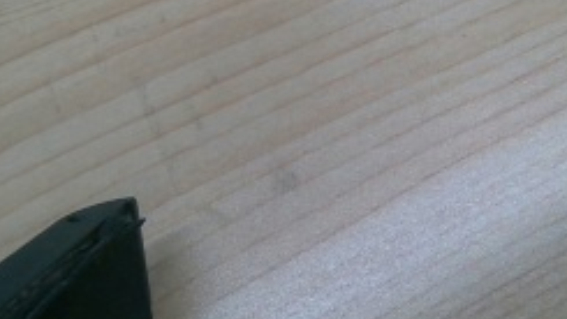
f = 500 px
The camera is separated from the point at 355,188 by 0.105 metres.
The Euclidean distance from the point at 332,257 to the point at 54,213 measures 0.059 metres.
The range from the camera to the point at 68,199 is 0.111 metres.
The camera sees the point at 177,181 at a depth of 0.110 metres.
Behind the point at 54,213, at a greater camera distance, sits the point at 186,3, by 0.022 metres.
